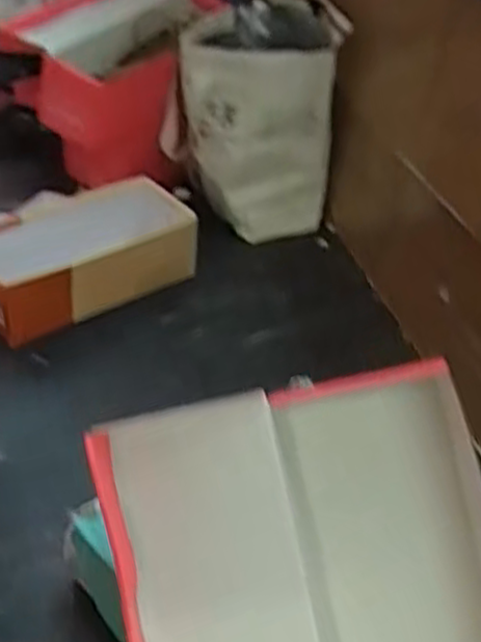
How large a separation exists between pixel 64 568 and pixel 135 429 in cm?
27.3

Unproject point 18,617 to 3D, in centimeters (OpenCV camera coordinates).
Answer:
(-20.0, 26.7, 68.7)

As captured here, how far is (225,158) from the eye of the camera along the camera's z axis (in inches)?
44.88

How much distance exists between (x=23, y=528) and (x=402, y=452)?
1.225ft

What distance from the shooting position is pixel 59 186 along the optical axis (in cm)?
126.6

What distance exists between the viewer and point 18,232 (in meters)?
1.020

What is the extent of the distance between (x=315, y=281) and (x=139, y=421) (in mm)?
660

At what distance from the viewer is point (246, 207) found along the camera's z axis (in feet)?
3.870

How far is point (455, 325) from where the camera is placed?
2.988 ft

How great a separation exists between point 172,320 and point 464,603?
548 mm

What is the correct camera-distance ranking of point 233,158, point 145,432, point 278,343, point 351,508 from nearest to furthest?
1. point 145,432
2. point 351,508
3. point 278,343
4. point 233,158

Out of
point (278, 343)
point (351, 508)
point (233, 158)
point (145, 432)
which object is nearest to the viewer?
point (145, 432)

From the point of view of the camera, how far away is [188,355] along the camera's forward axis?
1.013 meters

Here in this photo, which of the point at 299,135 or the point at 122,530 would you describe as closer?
the point at 122,530

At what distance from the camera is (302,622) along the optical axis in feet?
1.724

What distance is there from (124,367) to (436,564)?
48.7cm

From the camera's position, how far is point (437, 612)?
0.612m

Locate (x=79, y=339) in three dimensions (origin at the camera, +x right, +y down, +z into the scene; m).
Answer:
(-0.205, 0.023, 0.997)

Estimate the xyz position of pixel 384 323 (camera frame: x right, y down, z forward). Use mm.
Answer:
(188, 4, 1039)

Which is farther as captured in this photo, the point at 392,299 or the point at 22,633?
the point at 392,299

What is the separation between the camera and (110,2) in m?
1.353

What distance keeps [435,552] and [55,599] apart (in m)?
0.338
